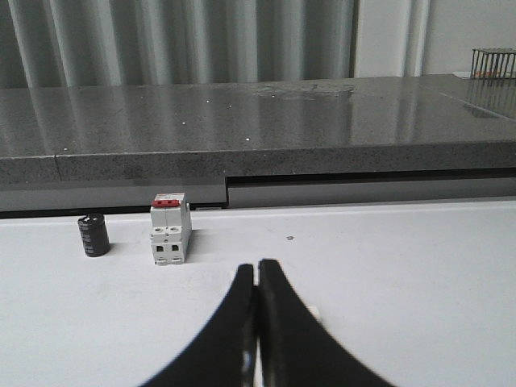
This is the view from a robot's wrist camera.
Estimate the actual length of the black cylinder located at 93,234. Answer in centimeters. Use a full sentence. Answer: The object referred to as the black cylinder located at 93,234 is roughly 5.3 centimeters long.
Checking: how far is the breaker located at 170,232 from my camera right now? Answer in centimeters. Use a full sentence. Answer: Looking through the camera, the breaker located at 170,232 is about 45.4 centimeters away.
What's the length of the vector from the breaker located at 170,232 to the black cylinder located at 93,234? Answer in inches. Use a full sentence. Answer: The real-world distance between the breaker located at 170,232 and the black cylinder located at 93,234 is approximately 3.8 inches.
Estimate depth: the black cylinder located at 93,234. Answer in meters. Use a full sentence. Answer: The range from the camera to the black cylinder located at 93,234 is 0.474 meters.
